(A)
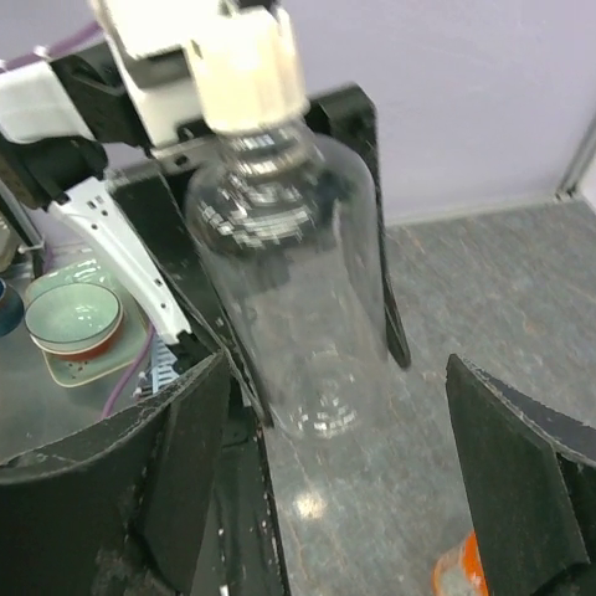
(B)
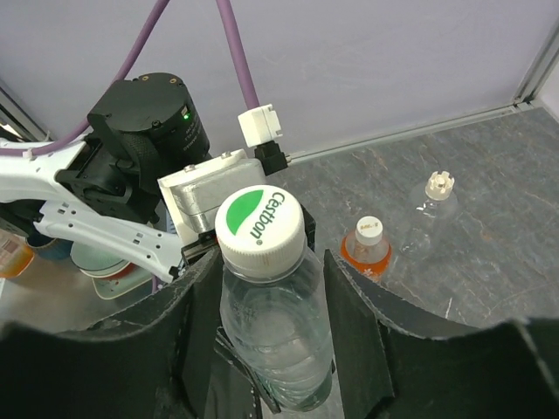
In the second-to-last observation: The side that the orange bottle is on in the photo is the right.
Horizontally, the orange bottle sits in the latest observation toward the right.
